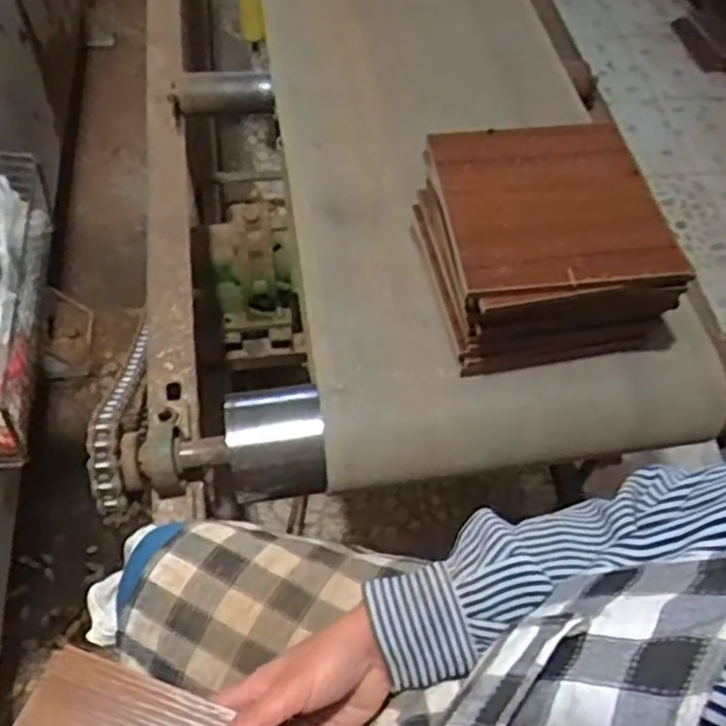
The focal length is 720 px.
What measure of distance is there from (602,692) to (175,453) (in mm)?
492

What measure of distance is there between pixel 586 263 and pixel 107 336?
1.240 metres

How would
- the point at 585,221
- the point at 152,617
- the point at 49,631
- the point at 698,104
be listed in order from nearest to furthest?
1. the point at 152,617
2. the point at 585,221
3. the point at 49,631
4. the point at 698,104

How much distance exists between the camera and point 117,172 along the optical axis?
1928 millimetres

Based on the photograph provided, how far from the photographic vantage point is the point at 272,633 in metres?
0.506

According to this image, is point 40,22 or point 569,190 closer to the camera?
point 569,190

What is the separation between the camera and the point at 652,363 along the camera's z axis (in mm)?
732

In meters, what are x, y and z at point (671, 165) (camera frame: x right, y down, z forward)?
(0.926, -0.591, 2.162)

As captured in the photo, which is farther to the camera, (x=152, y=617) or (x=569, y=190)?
(x=569, y=190)

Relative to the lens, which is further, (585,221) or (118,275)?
(118,275)

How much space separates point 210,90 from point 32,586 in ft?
2.908

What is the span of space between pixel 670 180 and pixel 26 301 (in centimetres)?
197.8

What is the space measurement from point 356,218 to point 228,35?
1.949 m

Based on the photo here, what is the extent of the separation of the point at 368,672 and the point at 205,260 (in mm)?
921

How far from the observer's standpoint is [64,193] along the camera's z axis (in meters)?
1.751

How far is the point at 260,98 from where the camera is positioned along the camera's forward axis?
992mm

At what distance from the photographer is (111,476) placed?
0.643 m

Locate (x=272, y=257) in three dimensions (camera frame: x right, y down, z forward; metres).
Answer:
(-0.153, -0.180, 1.226)

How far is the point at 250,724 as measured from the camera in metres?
0.428

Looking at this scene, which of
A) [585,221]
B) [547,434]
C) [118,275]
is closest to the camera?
[585,221]

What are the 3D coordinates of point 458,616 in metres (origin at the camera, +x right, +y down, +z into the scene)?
(0.063, 0.168, 0.478)

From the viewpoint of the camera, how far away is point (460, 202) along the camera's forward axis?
25.45 inches

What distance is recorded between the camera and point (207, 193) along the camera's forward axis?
1.641 metres
